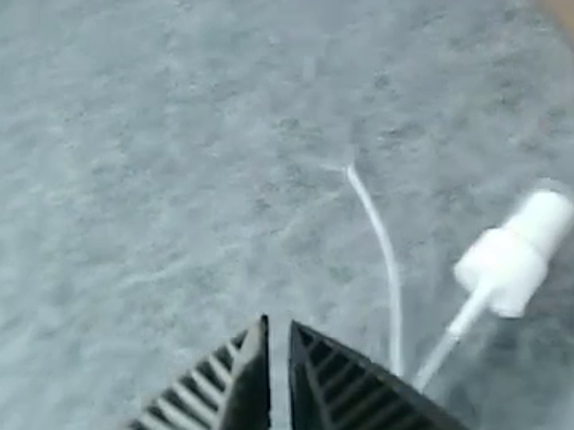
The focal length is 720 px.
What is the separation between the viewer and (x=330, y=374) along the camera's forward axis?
4.48 inches

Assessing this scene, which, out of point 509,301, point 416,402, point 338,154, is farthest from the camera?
point 338,154

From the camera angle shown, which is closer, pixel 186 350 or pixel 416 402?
pixel 416 402

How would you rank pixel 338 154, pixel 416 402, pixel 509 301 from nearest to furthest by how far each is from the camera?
pixel 416 402
pixel 509 301
pixel 338 154

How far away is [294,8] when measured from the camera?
0.34m

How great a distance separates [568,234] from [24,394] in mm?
201

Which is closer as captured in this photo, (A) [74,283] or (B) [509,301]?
(B) [509,301]

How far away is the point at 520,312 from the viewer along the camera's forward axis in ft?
0.71

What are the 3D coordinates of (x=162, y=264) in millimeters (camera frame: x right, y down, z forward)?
(-48, 19, 282)

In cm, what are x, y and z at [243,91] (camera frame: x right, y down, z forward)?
(-1.9, -5.4, 32.0)

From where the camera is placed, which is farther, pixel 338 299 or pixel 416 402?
pixel 338 299

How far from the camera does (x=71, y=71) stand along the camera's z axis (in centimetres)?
37.3

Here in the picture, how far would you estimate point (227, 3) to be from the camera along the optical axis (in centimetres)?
36.0

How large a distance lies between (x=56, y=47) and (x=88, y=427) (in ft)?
0.71

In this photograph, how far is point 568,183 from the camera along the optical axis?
0.786 feet

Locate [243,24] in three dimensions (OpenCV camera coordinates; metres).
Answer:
(-0.020, -0.091, 0.346)

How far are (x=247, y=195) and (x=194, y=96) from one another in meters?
0.07

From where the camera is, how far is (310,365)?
0.12 m

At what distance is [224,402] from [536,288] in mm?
141

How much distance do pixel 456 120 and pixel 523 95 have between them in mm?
27

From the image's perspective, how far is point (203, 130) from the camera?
0.32m

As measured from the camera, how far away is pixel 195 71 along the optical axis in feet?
1.11

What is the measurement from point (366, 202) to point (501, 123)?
0.06m
